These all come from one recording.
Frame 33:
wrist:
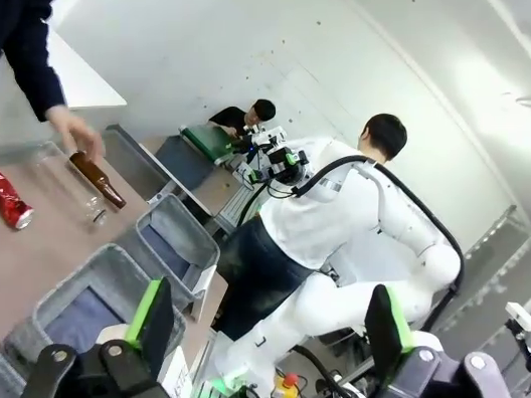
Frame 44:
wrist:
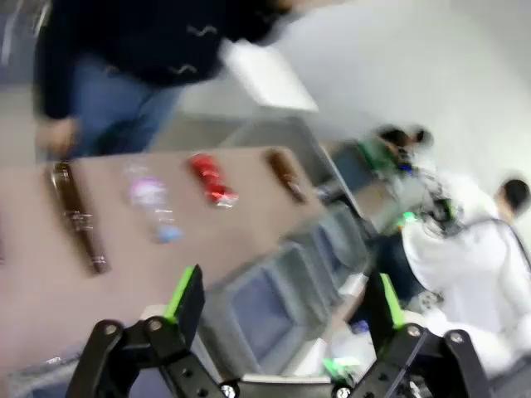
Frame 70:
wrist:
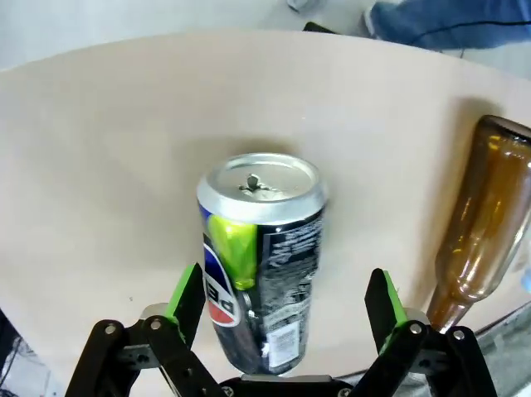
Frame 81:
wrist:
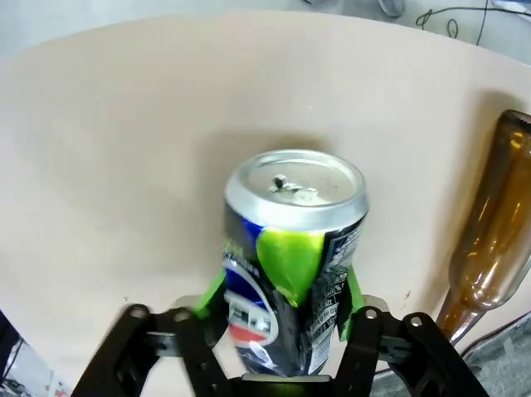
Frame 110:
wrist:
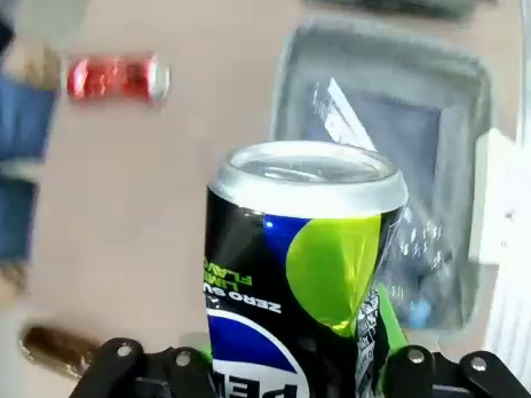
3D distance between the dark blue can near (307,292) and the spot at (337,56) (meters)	0.39
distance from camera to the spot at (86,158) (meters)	0.50
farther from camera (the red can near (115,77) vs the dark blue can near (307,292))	red can
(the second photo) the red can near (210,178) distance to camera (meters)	0.68
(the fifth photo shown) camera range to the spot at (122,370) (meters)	0.10
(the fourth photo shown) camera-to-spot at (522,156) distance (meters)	0.11
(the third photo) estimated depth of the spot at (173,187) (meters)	0.14
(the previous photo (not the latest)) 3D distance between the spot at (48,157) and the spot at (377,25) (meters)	0.15
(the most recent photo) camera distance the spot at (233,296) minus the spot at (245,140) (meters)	-0.38
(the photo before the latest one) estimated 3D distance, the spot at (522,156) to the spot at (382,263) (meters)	0.10
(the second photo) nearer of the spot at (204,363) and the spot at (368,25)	spot at (204,363)
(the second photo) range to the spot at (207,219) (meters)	0.66
